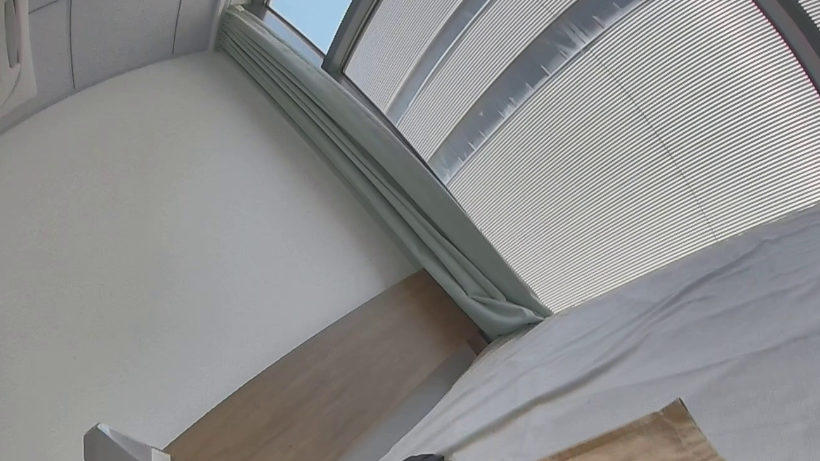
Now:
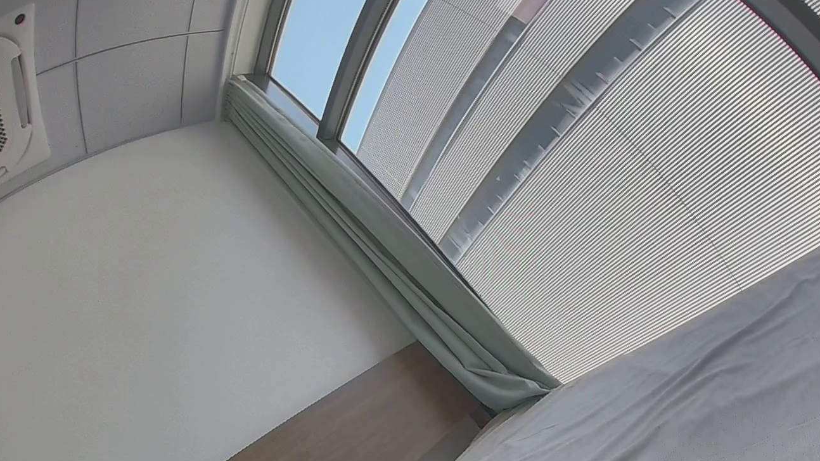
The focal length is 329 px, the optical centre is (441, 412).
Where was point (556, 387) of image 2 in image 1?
[549, 316]
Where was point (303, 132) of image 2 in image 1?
[309, 63]
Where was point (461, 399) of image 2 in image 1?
[461, 325]
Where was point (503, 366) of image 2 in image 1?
[502, 294]
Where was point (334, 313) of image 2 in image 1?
[342, 241]
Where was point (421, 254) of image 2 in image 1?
[429, 187]
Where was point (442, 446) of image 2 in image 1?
[444, 368]
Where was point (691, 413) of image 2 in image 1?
[671, 326]
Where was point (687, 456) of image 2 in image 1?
[669, 350]
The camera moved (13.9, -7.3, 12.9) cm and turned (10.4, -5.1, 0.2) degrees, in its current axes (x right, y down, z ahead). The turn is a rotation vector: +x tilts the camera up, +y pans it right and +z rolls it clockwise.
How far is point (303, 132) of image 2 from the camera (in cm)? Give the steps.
Same point in image 1: (309, 63)
Lens distortion: too large to triangulate
Estimated depth ≈ 117.6 cm
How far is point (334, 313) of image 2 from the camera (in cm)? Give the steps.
Same point in image 1: (342, 241)
Lens distortion: too large to triangulate
Estimated depth ≈ 129.2 cm
